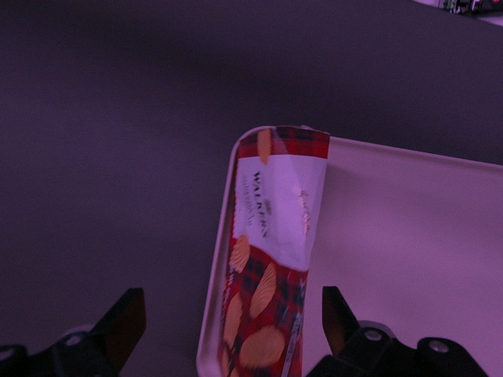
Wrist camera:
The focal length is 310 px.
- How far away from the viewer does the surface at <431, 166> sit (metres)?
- 0.296 meters
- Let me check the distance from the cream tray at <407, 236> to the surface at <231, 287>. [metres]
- 0.178 meters
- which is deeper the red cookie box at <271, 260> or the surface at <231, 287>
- the surface at <231, 287>
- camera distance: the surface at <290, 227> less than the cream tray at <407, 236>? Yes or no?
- yes
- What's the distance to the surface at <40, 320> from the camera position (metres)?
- 0.310 meters
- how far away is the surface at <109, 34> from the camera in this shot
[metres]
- 0.308 meters
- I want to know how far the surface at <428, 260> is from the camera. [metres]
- 0.295 meters
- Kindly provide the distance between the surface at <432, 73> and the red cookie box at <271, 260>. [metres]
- 0.245 meters
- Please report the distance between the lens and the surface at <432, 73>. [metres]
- 0.297 meters
